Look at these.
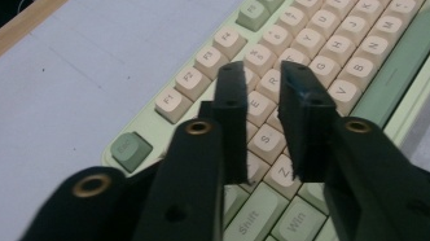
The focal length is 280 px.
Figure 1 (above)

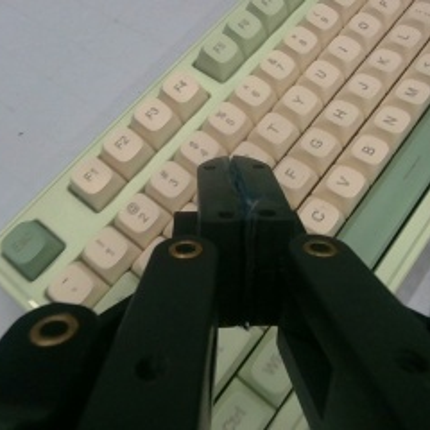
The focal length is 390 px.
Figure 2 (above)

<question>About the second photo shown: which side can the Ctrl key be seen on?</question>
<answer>left</answer>
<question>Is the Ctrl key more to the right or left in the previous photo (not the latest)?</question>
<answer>left</answer>
